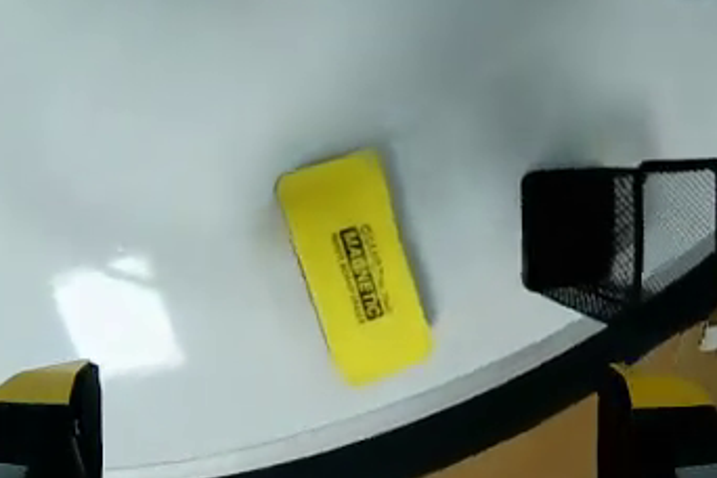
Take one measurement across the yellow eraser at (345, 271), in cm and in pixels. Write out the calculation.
Physical size ≈ 4.8 cm
Edge pixels: (306, 284), (404, 252)
Size in the image = sqrt((404 - 306)^2 + (284 - 252)^2) = 103 px
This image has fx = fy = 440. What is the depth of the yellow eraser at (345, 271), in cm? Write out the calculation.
Distance = focal length * physical size / size in the image = 440 * 4.8 / 103 = 20.5 cm
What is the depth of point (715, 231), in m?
0.17
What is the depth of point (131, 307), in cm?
20.6
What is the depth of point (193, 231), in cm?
21.3
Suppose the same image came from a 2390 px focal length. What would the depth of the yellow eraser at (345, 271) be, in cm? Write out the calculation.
Distance = focal length * physical size / size in the image = 2390 * 4.8 / 103 = 111.4 cm
